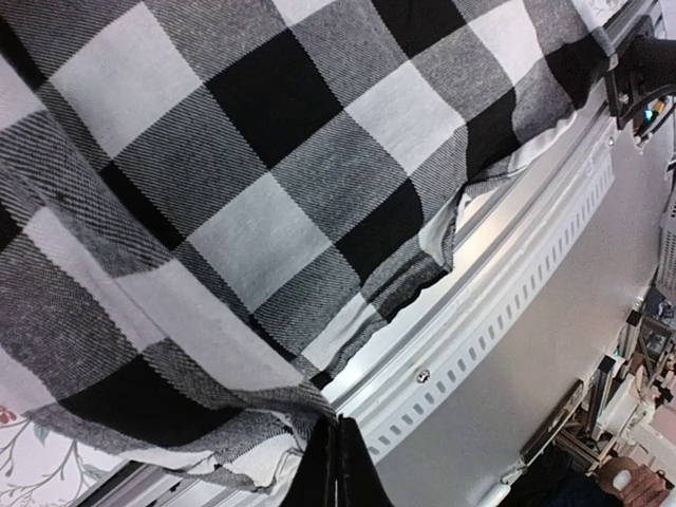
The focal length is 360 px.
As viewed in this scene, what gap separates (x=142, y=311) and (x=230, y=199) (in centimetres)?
5.2

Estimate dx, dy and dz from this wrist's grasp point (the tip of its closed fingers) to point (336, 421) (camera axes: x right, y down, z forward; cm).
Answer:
(0.0, -0.7, -0.7)

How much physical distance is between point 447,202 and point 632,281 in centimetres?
50.2

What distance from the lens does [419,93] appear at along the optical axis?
14.2 centimetres

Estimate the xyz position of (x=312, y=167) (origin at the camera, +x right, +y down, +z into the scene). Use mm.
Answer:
(-9, -32, 138)

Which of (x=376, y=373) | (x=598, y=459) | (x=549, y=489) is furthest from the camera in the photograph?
(x=598, y=459)

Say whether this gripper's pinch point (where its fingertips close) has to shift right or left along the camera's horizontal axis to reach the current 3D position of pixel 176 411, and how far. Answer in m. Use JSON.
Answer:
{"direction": "left", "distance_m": 0.055}

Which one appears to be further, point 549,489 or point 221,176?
point 549,489

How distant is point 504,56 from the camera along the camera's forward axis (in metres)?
0.145

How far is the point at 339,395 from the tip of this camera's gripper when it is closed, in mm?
104

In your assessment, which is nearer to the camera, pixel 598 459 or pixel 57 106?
pixel 57 106

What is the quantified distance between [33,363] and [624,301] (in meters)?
0.677

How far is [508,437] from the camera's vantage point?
1.170 ft

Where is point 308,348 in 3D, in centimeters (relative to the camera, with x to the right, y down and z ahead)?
(-1.2, 4.5, 16.0)

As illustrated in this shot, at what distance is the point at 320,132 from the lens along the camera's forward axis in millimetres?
136

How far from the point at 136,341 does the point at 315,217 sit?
0.254 ft

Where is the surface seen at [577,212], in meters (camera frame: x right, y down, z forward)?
(0.208, -0.031, 0.261)

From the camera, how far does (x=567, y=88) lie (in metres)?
0.156

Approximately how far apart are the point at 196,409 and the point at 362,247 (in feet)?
0.283

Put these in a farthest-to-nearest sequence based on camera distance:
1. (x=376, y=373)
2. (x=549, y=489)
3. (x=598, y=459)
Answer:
(x=598, y=459)
(x=549, y=489)
(x=376, y=373)

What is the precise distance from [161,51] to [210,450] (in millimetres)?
147

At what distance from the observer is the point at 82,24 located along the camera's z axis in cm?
8.1

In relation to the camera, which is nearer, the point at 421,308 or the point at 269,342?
the point at 269,342

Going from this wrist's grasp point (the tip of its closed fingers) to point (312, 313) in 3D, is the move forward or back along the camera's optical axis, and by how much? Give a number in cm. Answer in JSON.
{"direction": "forward", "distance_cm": 4.3}

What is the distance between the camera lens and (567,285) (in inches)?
11.53

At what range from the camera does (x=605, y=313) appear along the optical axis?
0.400 m

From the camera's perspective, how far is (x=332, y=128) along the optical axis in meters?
0.137
